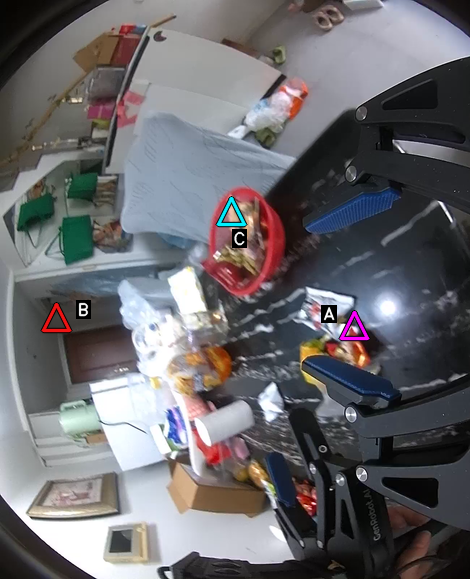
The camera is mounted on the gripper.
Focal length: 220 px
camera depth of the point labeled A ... 27cm.
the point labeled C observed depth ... 34cm.
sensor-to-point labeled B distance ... 252cm.
